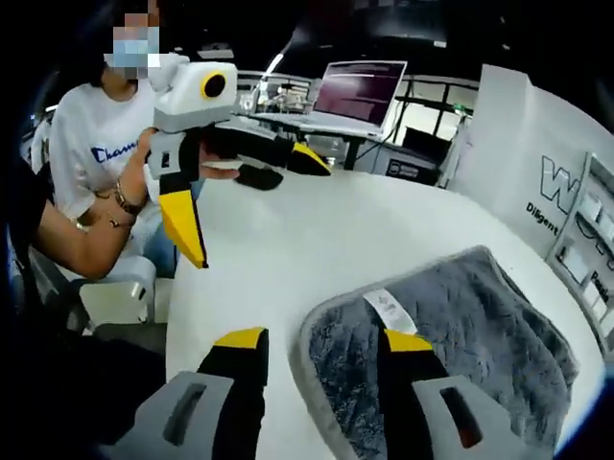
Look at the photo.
Pixel (272, 117) is how far from the camera?
=> I'd estimate 48.8 centimetres.
I'd like the distance from the camera to pixel (189, 126).
=> 13.5 centimetres from the camera.
Pixel (431, 226) is it farther from camera than pixel (159, 149)? (yes/no)
=> yes
I want to know how far pixel (439, 305) is from the camera.
=> Pixel (439, 305) sits about 17.7 centimetres away.
Based on this photo, what's the distance between pixel (431, 226) and pixel (189, 126)?
=> Looks like 42.0 centimetres.
Measure how far pixel (224, 375) and pixel (460, 259) are from each other.
=> They're about 32.8 centimetres apart.
What's the range from the camera to pixel (224, 375)?
=> Its depth is about 6.3 centimetres.
